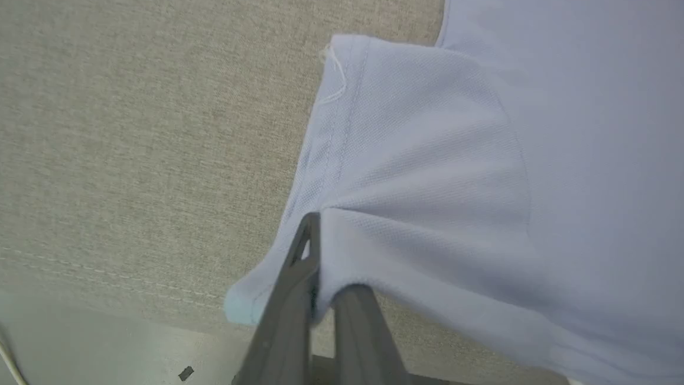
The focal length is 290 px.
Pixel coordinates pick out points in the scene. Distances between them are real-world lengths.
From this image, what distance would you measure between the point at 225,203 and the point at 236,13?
9.8 centimetres

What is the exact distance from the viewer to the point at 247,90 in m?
0.142

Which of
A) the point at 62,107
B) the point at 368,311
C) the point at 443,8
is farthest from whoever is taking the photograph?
the point at 443,8

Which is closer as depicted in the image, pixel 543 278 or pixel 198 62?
pixel 198 62

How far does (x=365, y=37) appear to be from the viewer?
0.482ft

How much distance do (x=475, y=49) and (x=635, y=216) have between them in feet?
0.452

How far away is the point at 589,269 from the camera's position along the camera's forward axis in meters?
0.166

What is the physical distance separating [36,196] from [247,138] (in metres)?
0.107

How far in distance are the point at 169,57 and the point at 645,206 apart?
28.1 cm

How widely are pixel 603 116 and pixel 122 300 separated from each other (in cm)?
28.7

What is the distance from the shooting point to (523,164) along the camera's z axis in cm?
15.6

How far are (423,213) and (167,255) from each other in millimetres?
129

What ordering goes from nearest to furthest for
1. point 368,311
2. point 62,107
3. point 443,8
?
point 368,311, point 62,107, point 443,8

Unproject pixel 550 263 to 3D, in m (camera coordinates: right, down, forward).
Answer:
(0.114, 0.039, 0.162)

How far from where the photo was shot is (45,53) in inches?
5.17

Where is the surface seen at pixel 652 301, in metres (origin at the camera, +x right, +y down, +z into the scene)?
(0.185, 0.065, 0.171)

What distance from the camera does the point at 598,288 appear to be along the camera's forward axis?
167 mm

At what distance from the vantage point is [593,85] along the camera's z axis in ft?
0.552

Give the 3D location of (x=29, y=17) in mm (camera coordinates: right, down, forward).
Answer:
(-162, -90, 132)

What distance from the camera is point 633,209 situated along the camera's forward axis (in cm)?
17.1

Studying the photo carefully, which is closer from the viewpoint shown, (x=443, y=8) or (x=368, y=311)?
(x=368, y=311)

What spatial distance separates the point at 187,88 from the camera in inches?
5.48
